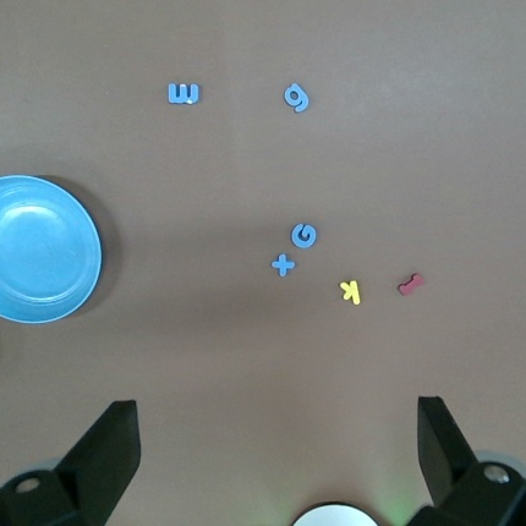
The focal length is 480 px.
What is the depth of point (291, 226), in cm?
63.2
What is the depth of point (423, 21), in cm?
58.2
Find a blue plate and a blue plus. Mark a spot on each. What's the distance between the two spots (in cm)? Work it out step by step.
Blue plate: at (26, 244), depth ≈ 62.8 cm
Blue plus: at (280, 263), depth ≈ 63.9 cm
Difference across the image ≈ 34.1 cm
Depth difference = 63.9 - 62.8 = 1.1 cm
Total distance = √(difference across the image² + depth difference²) = √(34.1² + 1.1²) = 34.1 cm
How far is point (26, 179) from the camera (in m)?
0.599
